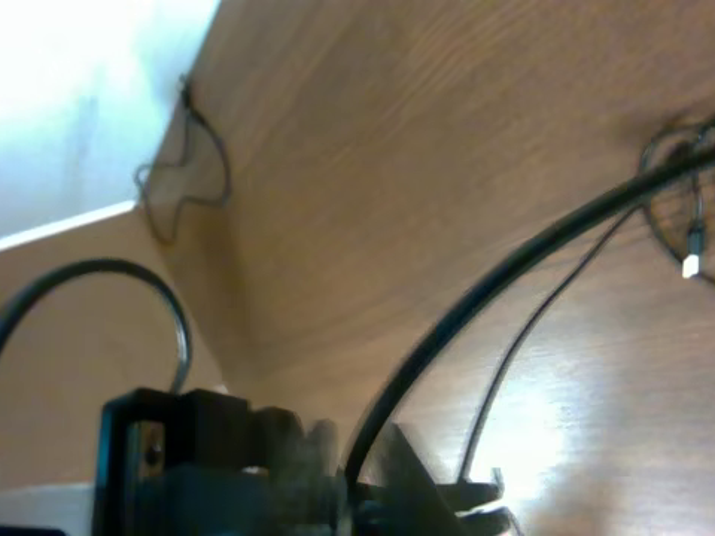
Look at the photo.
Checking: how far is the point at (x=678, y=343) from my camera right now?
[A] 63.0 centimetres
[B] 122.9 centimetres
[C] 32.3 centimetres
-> C
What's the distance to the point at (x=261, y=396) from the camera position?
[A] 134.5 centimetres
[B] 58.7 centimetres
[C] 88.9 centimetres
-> C
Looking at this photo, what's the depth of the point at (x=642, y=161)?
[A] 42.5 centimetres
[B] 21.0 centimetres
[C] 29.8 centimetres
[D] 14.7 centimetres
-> C
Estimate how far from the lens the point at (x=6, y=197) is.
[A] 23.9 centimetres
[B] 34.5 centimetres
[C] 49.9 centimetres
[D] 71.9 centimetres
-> D
